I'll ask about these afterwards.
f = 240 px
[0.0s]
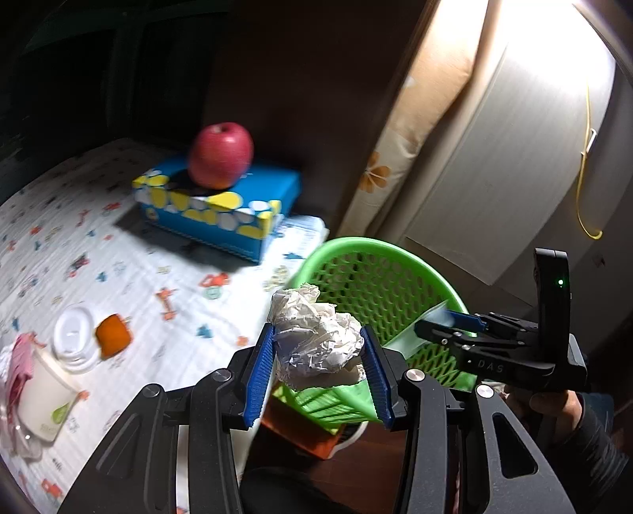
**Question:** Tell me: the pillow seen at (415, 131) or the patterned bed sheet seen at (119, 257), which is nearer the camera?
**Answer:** patterned bed sheet

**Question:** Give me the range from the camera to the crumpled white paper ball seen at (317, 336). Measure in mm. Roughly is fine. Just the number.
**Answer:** 116

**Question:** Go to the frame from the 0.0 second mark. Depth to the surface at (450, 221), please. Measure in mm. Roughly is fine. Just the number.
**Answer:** 582

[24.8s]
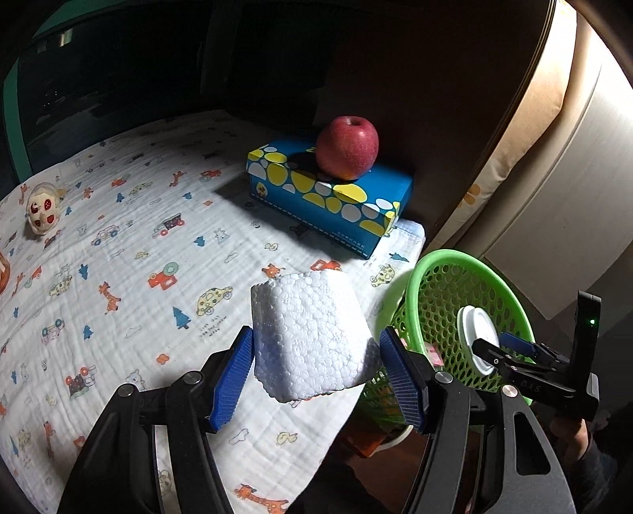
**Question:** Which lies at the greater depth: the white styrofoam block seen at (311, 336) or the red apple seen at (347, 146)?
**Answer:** red apple

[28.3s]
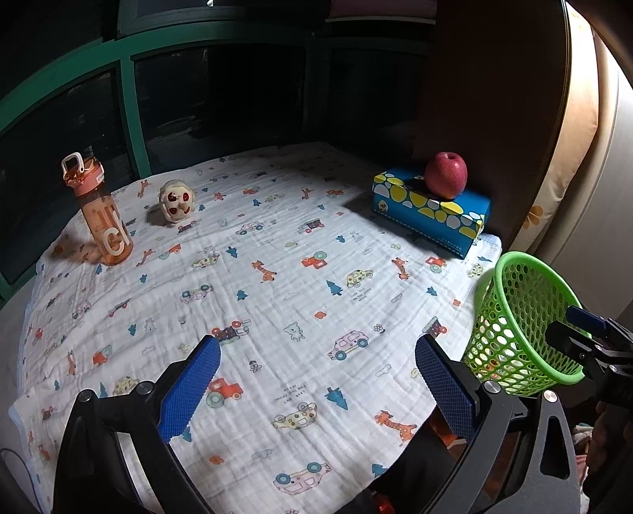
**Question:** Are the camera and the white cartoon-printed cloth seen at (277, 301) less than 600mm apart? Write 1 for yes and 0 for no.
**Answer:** 1

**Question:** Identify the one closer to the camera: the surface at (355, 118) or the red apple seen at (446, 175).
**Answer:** red apple seen at (446, 175)

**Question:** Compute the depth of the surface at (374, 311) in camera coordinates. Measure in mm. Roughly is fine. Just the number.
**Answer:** 321

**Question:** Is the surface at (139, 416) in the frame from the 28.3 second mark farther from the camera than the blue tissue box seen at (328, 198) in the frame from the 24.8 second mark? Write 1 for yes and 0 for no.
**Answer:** 0

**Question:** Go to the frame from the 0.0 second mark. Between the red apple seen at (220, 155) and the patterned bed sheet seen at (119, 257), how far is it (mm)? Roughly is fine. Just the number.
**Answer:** 211

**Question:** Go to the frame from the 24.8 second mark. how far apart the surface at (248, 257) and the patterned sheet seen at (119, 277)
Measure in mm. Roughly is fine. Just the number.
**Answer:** 182

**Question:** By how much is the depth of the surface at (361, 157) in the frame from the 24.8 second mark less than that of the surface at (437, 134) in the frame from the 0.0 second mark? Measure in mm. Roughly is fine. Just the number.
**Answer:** 289

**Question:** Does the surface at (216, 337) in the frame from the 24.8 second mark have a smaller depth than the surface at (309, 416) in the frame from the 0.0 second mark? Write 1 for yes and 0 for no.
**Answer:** 1

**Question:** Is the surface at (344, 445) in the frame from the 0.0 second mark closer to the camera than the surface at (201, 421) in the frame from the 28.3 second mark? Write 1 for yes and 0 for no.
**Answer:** 0

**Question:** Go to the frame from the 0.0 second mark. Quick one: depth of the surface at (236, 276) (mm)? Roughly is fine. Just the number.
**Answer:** 306

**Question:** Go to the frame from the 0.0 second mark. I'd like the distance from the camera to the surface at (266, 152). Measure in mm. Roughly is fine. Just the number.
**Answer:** 372

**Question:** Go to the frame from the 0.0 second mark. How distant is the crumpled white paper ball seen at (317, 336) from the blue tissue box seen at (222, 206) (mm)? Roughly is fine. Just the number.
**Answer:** 215

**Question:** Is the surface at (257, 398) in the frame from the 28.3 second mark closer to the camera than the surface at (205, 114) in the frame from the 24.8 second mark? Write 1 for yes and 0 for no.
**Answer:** 1

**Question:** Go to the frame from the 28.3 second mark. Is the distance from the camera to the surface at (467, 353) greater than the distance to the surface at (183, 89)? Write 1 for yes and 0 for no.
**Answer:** 0

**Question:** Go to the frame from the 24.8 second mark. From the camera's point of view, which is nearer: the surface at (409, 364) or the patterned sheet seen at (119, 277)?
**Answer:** surface at (409, 364)

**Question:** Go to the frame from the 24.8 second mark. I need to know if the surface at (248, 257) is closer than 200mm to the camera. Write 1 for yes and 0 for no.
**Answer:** 0

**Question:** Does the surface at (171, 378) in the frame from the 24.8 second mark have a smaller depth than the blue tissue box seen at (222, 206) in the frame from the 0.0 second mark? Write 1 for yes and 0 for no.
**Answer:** 1

